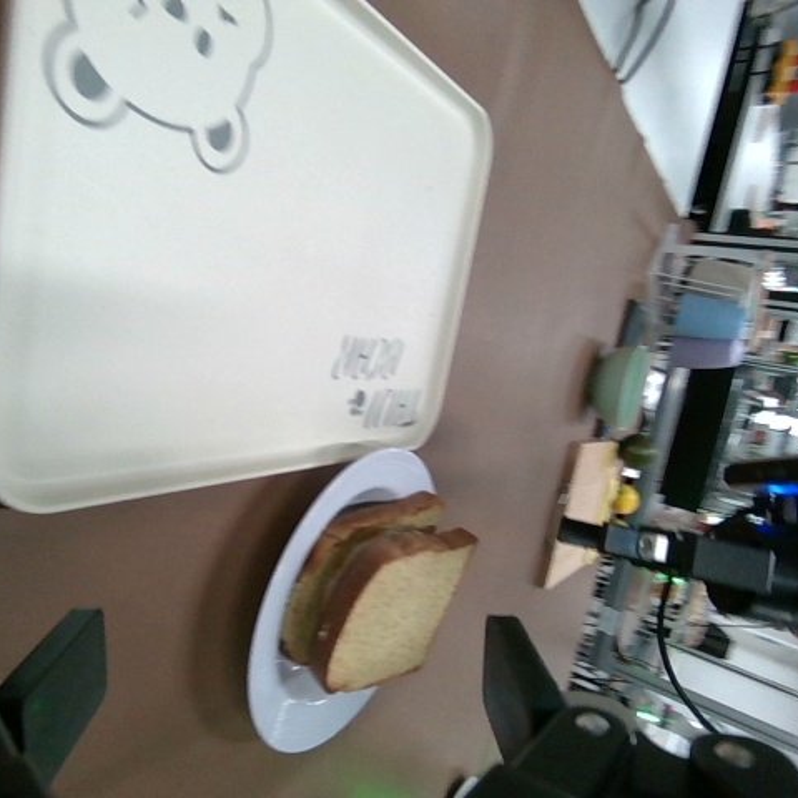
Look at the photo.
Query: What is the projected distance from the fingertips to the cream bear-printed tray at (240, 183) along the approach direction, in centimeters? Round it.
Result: 17
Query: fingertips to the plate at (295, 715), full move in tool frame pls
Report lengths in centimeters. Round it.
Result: left: 2, then down: 17, then forward: 25
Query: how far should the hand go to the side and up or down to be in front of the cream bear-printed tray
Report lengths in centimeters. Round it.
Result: left: 4, then up: 16
